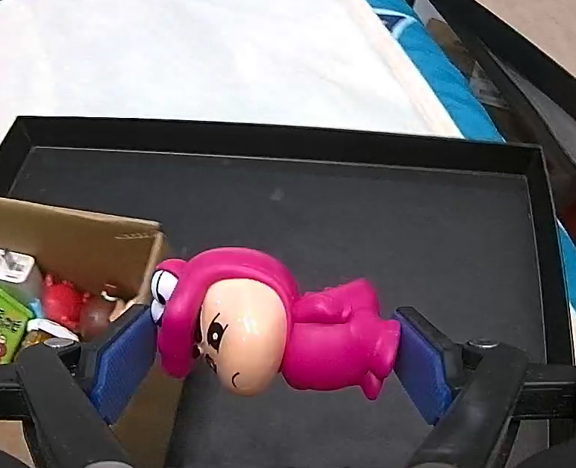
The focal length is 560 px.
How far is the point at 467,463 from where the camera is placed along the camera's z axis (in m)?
0.062

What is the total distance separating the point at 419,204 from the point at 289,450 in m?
0.184

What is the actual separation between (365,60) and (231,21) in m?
0.132

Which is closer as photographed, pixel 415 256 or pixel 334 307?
pixel 334 307

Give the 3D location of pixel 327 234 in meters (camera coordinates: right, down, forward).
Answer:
(0.026, 0.001, 0.365)

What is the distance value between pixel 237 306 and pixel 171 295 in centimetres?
1.7

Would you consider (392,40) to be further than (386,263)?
Yes

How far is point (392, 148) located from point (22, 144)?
0.933 ft

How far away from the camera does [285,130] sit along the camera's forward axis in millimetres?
375

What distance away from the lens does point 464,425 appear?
0.071m

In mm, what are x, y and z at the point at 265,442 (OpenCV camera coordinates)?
(-12, 117, 295)

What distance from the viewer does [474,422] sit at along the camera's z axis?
0.071 metres

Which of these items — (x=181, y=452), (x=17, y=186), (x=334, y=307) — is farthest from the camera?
(x=17, y=186)

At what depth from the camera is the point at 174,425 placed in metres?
0.300

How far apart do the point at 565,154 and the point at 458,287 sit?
0.615 feet

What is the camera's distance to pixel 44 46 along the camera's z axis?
0.476 m

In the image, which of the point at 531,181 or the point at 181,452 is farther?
the point at 531,181

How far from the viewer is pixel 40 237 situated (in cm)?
28.3

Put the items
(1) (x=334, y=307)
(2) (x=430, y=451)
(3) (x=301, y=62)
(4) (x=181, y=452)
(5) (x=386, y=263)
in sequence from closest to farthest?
(2) (x=430, y=451) → (1) (x=334, y=307) → (4) (x=181, y=452) → (5) (x=386, y=263) → (3) (x=301, y=62)

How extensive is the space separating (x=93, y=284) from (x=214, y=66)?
229mm

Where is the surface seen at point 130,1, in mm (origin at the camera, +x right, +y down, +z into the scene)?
(-157, -231, 507)

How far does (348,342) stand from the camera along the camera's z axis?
11.9cm

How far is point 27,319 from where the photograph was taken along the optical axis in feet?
0.969
